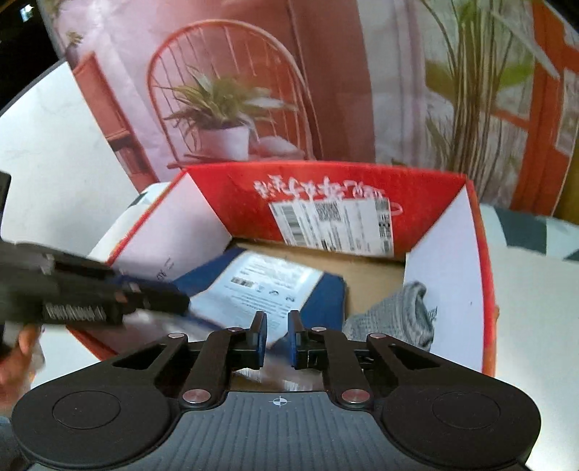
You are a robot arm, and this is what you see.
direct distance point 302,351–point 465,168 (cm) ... 49.3
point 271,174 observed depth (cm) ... 26.9
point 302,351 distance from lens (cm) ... 8.9
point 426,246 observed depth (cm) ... 23.9
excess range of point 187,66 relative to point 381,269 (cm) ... 14.9
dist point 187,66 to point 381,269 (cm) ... 53.7
